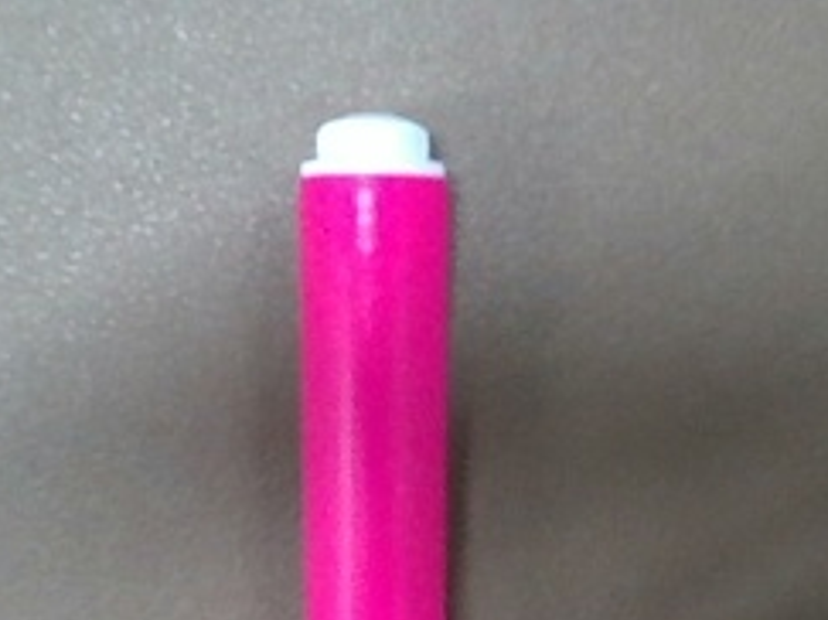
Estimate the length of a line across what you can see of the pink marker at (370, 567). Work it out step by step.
Real size ≈ 1.4 cm
Endpoints: (308, 567), (444, 567)
Size in the image = 444 - 308 = 136 px
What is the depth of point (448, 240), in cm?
12.9
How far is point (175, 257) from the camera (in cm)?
13.7
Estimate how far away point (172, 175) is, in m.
0.136
